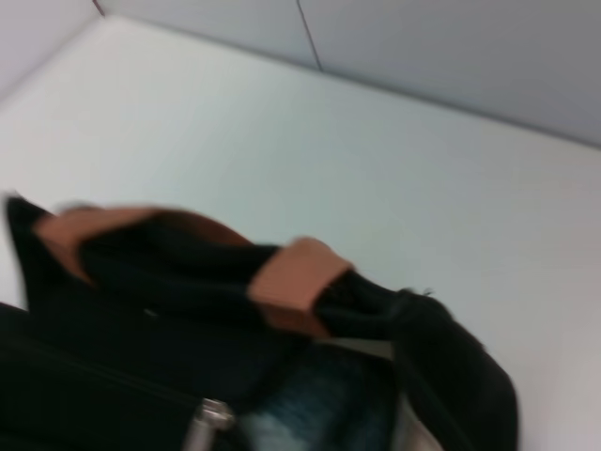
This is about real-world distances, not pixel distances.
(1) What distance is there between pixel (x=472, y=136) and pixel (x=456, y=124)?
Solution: 2.2 cm
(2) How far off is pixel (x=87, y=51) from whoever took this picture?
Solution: 80.6 cm
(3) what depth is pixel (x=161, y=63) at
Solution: 71.8 cm
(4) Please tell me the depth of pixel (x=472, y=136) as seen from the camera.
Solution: 48.6 cm
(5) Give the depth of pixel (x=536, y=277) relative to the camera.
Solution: 38.8 cm
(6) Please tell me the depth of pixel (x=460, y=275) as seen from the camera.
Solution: 40.6 cm
